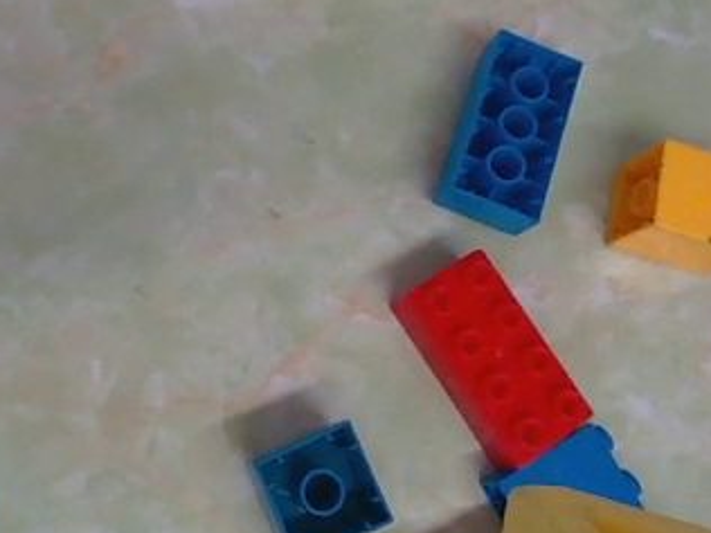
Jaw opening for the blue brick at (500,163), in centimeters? Roughly 3.5cm.
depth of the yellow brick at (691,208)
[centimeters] Roughly 29.0cm.
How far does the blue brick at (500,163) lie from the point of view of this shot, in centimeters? Roughly 30.2cm.
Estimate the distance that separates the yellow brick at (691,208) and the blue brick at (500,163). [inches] Roughly 2.5in.
